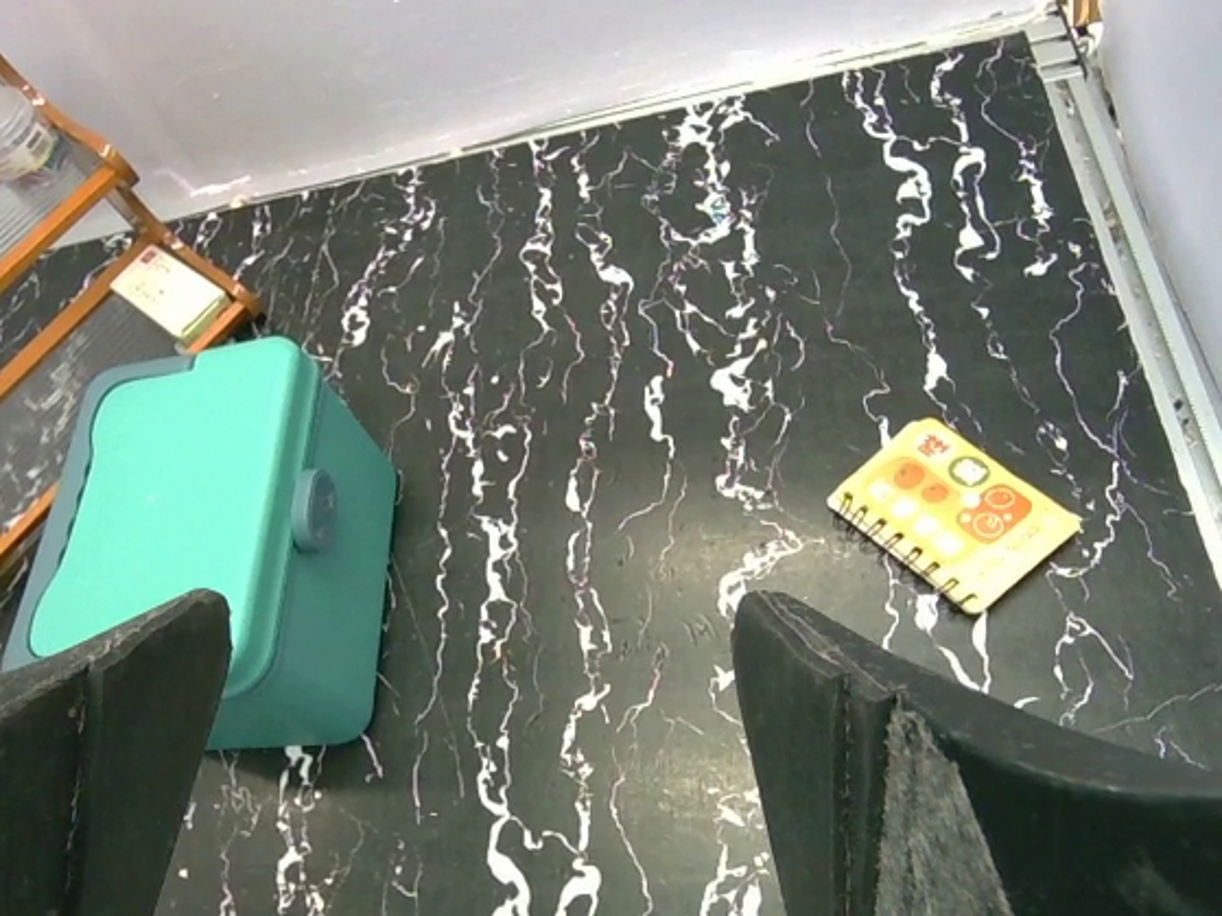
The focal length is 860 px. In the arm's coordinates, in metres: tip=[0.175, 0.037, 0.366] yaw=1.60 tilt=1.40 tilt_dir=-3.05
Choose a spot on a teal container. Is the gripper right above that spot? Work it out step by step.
Teal container: pixel (221, 473)
Going straight down, the gripper lands at: (718, 856)
Gap right in the picture ≈ -0.227 m
Gap up in the picture ≈ 0.189 m
Picture right, in the arm's axes = (cos(yaw), sin(yaw)) = (cos(1.60), sin(1.60)) = (-0.029, 1.000)
Picture up, in the arm's axes = (-sin(yaw), cos(yaw)) = (-1.000, -0.029)
Move = gap right * picture right + gap up * picture up = -0.227 * (-0.029, 1.000) + 0.189 * (-1.000, -0.029) = (-0.182, -0.232) m
New position = tip + move = (0.175, 0.037) + (-0.182, -0.232) = (-0.007, -0.195) m
Distance to move = sqrt((-0.182)^2 + (-0.232)^2) = 0.295 m
Lined up (within 0.02 m)? 0.295 >= 0.02, so no
